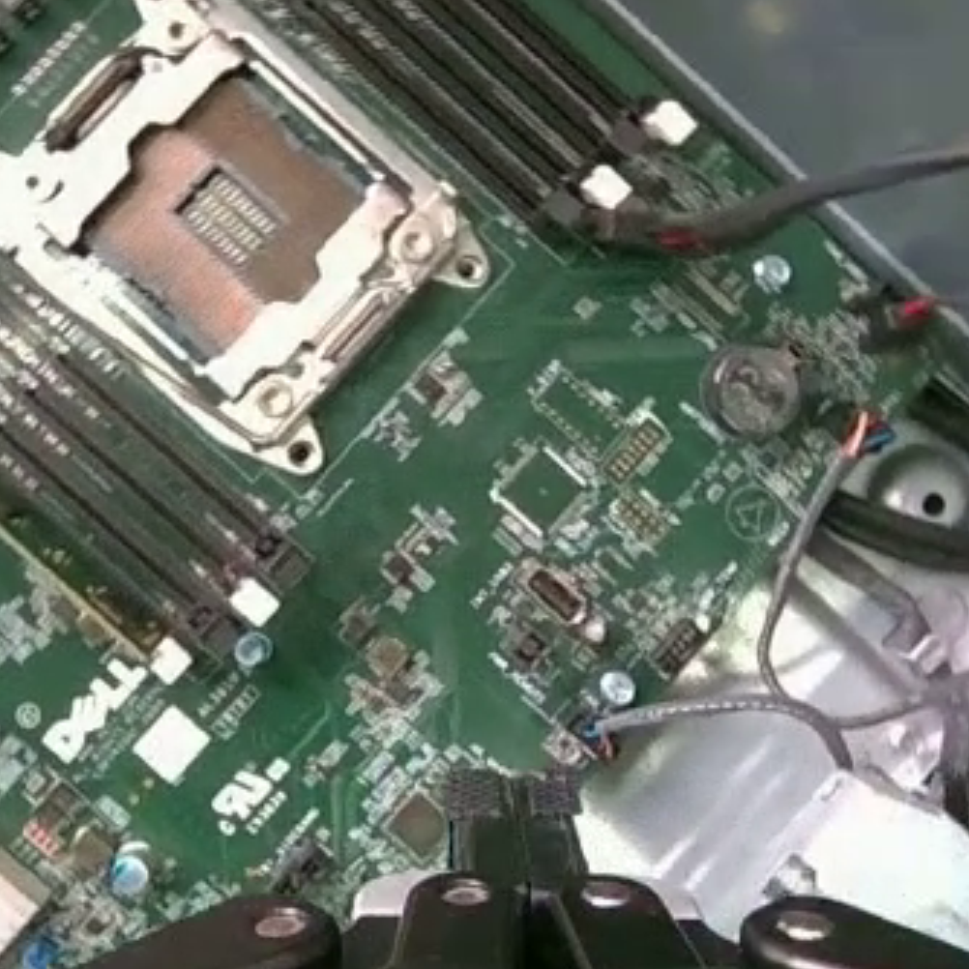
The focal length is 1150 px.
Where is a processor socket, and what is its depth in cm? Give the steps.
Location: (204, 204)
Edge pixels: (75, 87), (366, 345)
Span in pixels = √((366 − 75)² + (345 − 87)²) = 389 px
Real span ≈ 8.5 cm
Depth = focal length × real span / span in pixels = 1150 × 8.5 / 389 = 25.1 cm
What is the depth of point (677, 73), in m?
0.260
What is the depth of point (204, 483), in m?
0.251
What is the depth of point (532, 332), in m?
0.262
